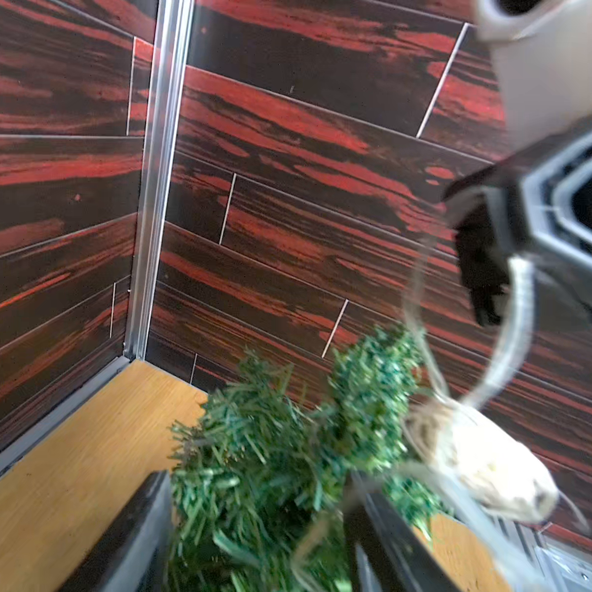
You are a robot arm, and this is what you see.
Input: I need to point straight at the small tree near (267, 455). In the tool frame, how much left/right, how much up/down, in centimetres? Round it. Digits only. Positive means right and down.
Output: [1, 6]
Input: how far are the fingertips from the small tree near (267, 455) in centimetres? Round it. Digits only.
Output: 8
